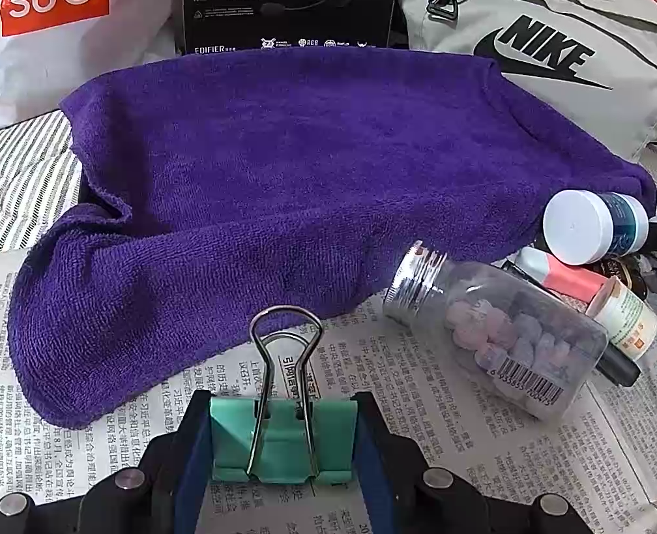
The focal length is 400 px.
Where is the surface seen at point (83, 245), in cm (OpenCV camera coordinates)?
(-7.5, -0.8, 10.7)

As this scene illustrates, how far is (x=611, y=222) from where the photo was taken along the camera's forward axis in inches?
6.07

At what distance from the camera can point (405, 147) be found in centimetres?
24.2

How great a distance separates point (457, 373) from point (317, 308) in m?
0.058

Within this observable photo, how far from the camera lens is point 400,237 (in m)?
0.147

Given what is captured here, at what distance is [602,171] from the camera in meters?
0.237

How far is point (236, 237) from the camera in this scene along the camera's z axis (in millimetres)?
123

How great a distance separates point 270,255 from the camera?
0.128 m

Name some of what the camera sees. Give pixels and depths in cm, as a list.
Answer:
- green binder clip [281,439]: 10.0 cm
- newspaper [28,475]: 8.7 cm
- purple towel [289,188]: 19.5 cm

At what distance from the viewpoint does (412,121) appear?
0.899ft

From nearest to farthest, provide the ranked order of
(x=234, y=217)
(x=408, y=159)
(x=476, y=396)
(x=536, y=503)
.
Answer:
(x=536, y=503) → (x=476, y=396) → (x=234, y=217) → (x=408, y=159)

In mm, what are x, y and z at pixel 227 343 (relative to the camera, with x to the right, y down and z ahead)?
(-35, 26, 133)

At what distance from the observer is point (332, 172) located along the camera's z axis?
0.690 feet

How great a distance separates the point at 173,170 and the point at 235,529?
0.175 m

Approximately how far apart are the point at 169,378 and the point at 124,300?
33mm

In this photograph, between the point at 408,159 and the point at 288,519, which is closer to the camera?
the point at 288,519

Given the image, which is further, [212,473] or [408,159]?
[408,159]

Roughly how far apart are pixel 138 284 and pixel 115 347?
0.070ft
